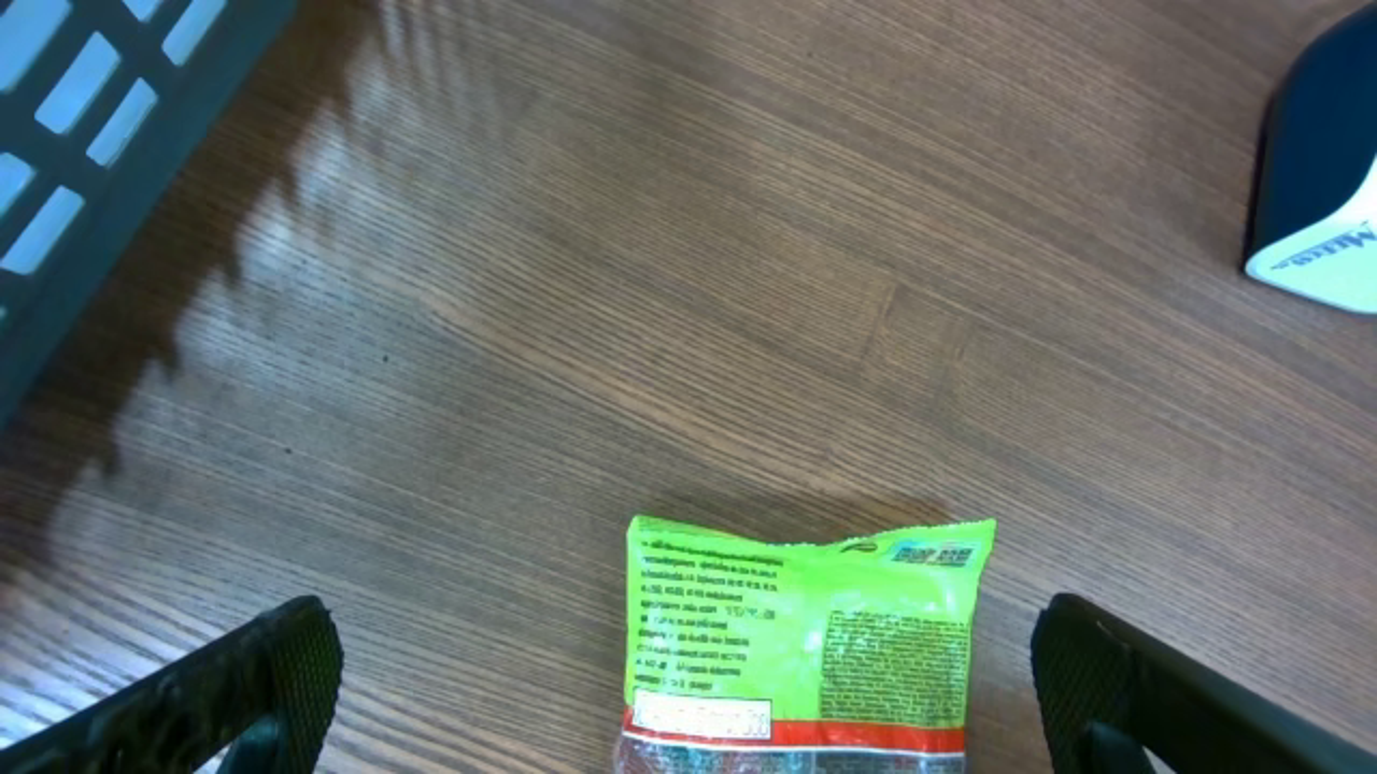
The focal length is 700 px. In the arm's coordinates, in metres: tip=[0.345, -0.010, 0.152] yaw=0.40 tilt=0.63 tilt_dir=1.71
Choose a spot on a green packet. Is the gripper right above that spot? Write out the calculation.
Green packet: pixel (801, 641)
Spot straight below the gripper: (607, 545)
Gap right in the picture ≈ 0.066 m
Gap up in the picture ≈ -0.032 m
Picture right, in the arm's axes = (cos(yaw), sin(yaw)) = (cos(0.40), sin(0.40)) = (0.921, 0.389)
Picture up, in the arm's axes = (-sin(yaw), cos(yaw)) = (-0.389, 0.921)
Move = gap right · picture right + gap up · picture up = 0.066 · (0.921, 0.389) + (-0.032) · (-0.389, 0.921) = (0.073, -0.004) m
New position = tip + move = (0.345, -0.010) + (0.073, -0.004) = (0.418, -0.014) m
Distance to move = √(0.073² + (-0.004)²) = 0.073 m
Lined up (within 0.02 m)? 0.073 ≥ 0.02, so no
